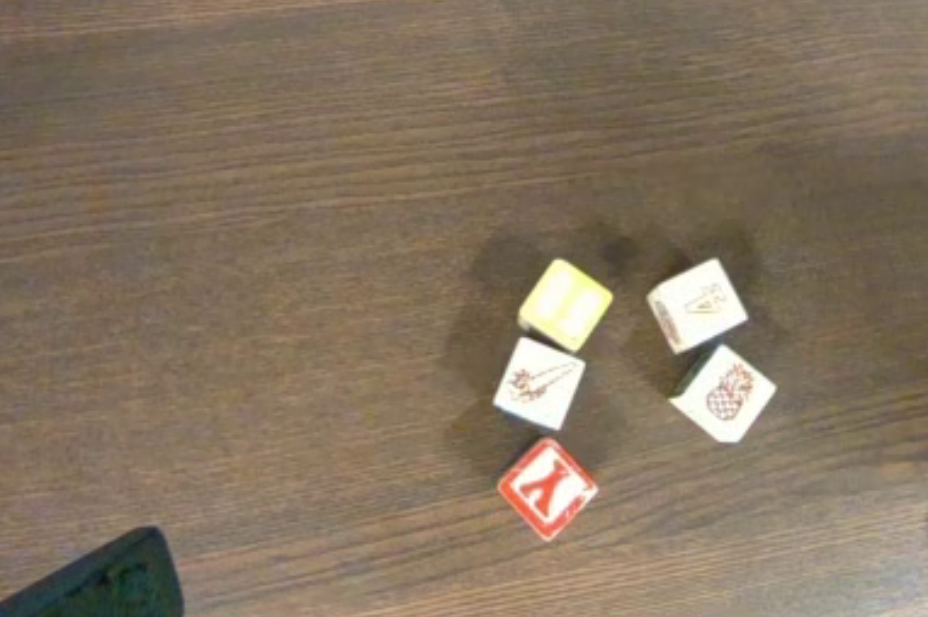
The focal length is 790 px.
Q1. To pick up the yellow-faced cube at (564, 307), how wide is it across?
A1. The yellow-faced cube at (564, 307) is approximately 3.0 centimeters in width.

